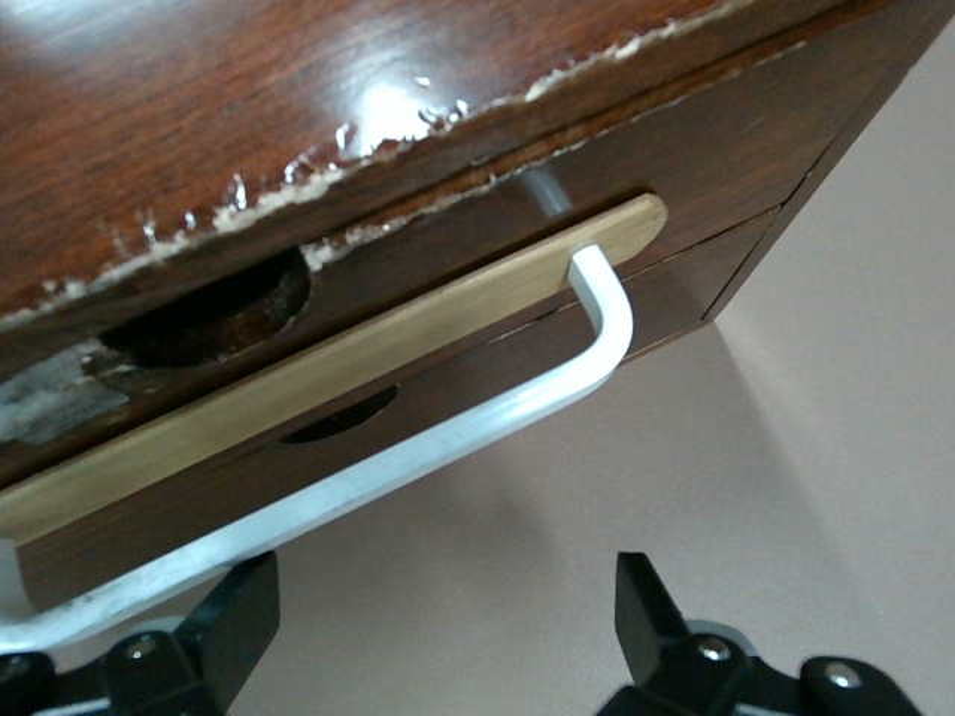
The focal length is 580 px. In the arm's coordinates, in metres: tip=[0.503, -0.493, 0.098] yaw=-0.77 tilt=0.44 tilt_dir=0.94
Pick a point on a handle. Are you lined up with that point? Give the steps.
Handle: at (448, 439)
Where the gripper would land: (476, 578)
Gap right in the image ≈ 0.006 m, after correcting for the viewing angle (in raw pixels, the point is left of the landing spot)
Gap up in the image ≈ 0.031 m
Image right, in the arm's axes = (cos(yaw), sin(yaw)) = (cos(-0.77), sin(-0.77)) = (0.718, -0.696)
Image up, in the arm's axes = (-sin(yaw), cos(yaw)) = (0.696, 0.718)
Move = gap right × image right + gap up × image up = 0.006 × (0.718, -0.696) + 0.031 × (0.696, 0.718) = (0.026, 0.018) m
New position = tip + move = (0.503, -0.493) + (0.026, 0.018) = (0.529, -0.475) m
Distance to move = √(0.026² + 0.018²) = 0.032 m
Lined up (within 0.02 m)? 0.032 ≥ 0.02, so no
